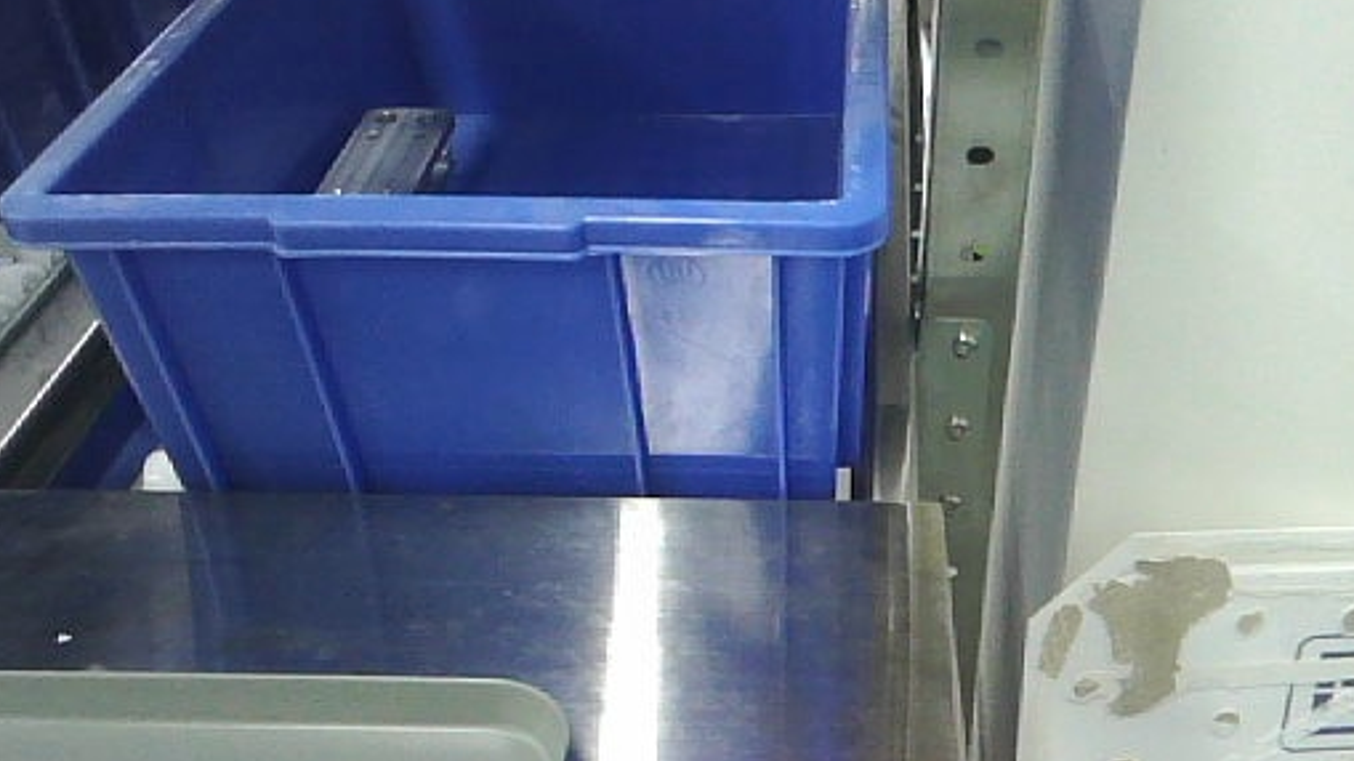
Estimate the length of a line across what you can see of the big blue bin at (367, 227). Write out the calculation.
Physical size ≈ 33.8 cm
Endpoints: (11, 227), (884, 227)
Size in the image = 884 - 11 = 873 px
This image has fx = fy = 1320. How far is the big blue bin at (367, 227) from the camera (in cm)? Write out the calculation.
Depth = focal length · physical size / size in the image = 1320 · 33.8 / 873 = 51.1 cm
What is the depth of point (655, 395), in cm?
57.1
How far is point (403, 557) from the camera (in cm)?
55.3
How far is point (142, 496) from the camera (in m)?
0.595
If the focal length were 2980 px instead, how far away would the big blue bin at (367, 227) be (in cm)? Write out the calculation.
Depth = focal length · physical size / size in the image = 2980 · 33.8 / 873 = 115.4 cm
